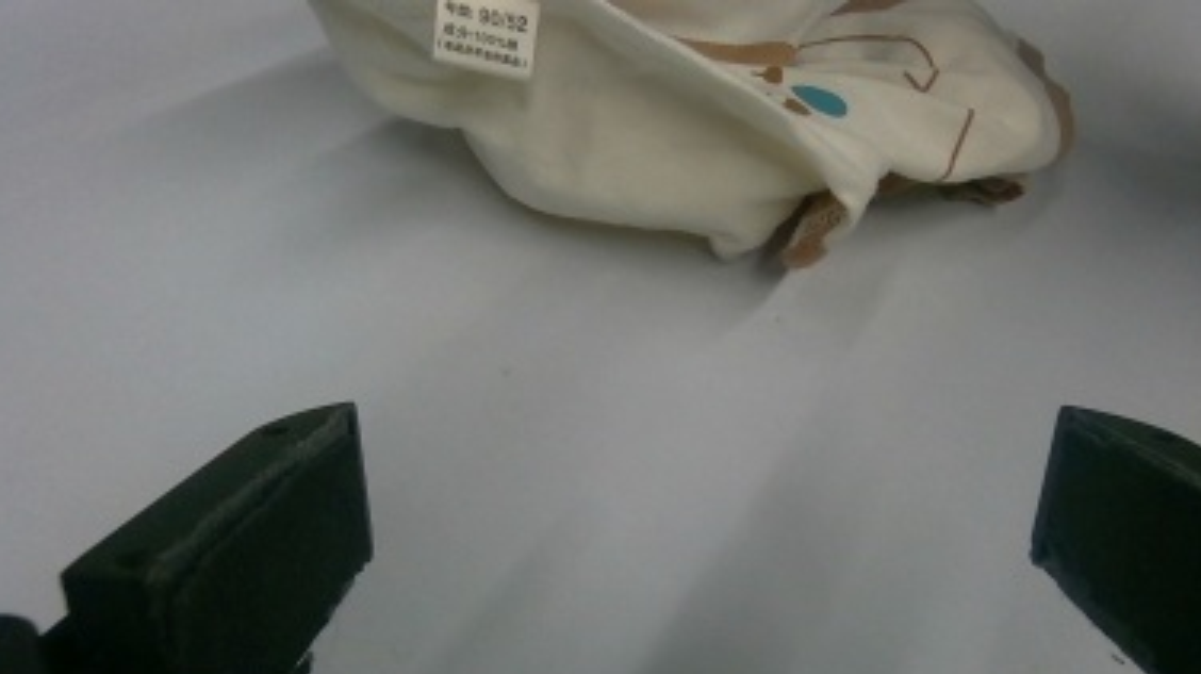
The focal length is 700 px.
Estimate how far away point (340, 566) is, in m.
0.080
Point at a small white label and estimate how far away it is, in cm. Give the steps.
Position in the image: (480, 55)
Edge pixels: (436, 39), (535, 39)
Size in pixels = 535 - 436 = 99 px
True size ≈ 2.1 cm
Distance from the camera = focal length · true size / size in pixels = 700 · 2.1 / 99 = 14.8 cm
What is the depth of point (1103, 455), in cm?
7.1
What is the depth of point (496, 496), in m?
0.142
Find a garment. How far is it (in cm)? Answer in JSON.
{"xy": [710, 119], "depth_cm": 16.4}
